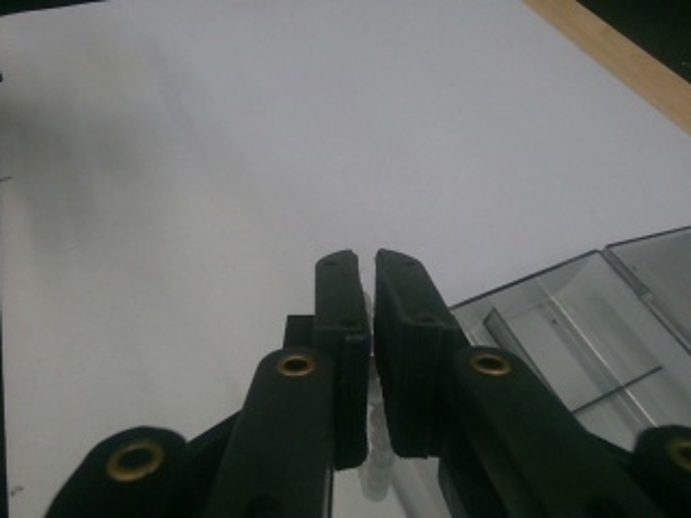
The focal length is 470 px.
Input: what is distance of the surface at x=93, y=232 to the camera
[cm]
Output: 27.7 cm, roughly.
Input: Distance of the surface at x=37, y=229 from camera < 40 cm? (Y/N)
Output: Y
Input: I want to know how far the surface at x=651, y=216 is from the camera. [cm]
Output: I'd say 33.7 cm.
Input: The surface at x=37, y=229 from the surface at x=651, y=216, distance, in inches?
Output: I'd say 15.9 in.
